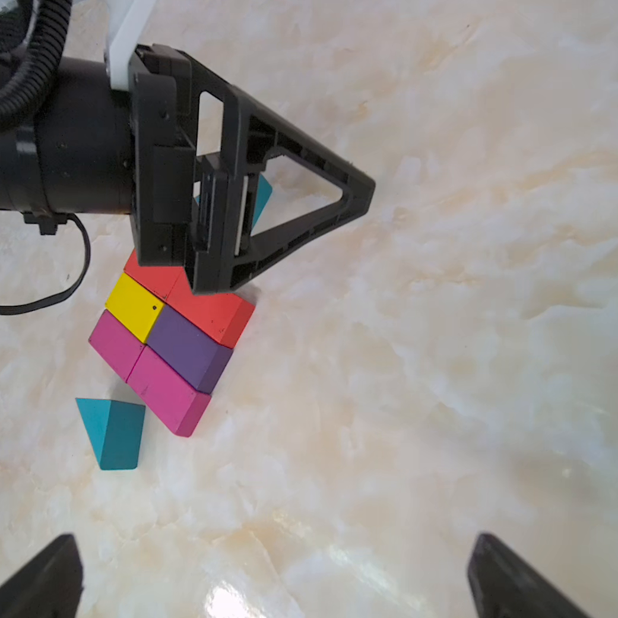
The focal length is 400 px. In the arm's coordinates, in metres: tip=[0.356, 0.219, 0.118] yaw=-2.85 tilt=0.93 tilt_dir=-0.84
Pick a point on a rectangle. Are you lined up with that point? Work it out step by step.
Rectangle: pixel (181, 344)
Where the gripper would land if lowered vertically: (391, 528)
Offset right in the image ≈ -0.122 m
Offset up in the image ≈ 0.098 m
Image right, in the arm's axes = (cos(yaw), sin(yaw)) = (cos(-2.85), sin(-2.85)) = (-0.958, -0.287)
Image up, in the arm's axes = (-sin(yaw), cos(yaw)) = (0.287, -0.958)
Move = offset right × image right + offset up × image up = -0.122 × (-0.958, -0.287) + 0.098 × (0.287, -0.958) = (0.145, -0.059) m
Goal = tip + move = (0.356, 0.219) + (0.145, -0.059) = (0.501, 0.160) m
Distance to move = √(0.145² + (-0.059)²) = 0.157 m
Lined up (within 0.02 m)? 0.157 ≥ 0.02, so no
